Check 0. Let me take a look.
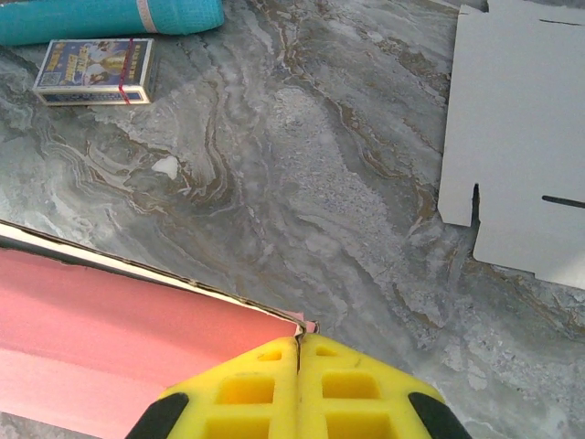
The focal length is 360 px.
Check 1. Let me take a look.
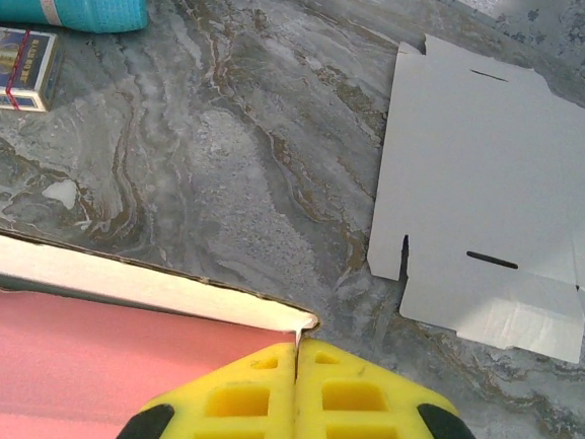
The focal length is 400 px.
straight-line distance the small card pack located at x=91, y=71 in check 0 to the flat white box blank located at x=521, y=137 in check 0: 354 millimeters.
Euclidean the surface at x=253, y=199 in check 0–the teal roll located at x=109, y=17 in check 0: 212 millimeters.
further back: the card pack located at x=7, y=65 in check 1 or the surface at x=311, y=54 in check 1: The surface at x=311, y=54 in check 1.
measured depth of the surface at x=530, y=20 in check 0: 341 millimeters.
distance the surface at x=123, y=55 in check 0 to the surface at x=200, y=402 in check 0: 320 millimeters.
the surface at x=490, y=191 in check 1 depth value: 320 millimeters.
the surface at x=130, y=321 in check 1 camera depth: 124 millimeters.
